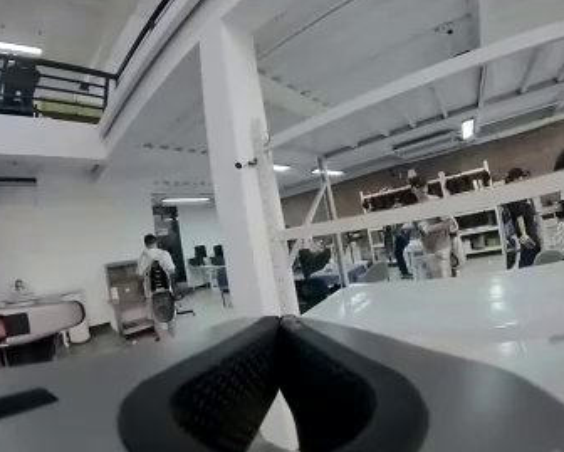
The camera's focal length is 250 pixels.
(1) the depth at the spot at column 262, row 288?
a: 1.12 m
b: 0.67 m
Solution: a
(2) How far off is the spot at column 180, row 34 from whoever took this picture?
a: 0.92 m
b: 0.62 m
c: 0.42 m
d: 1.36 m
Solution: d
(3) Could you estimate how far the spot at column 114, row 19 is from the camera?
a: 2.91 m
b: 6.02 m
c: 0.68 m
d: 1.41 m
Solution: a
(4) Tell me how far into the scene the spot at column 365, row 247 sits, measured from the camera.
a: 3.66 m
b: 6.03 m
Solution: b
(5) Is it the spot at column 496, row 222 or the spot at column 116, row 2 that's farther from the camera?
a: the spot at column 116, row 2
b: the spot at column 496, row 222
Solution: b
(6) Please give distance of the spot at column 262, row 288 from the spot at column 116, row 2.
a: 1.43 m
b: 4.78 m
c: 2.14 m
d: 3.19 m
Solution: b
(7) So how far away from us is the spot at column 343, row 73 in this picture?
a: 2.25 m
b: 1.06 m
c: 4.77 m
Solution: a
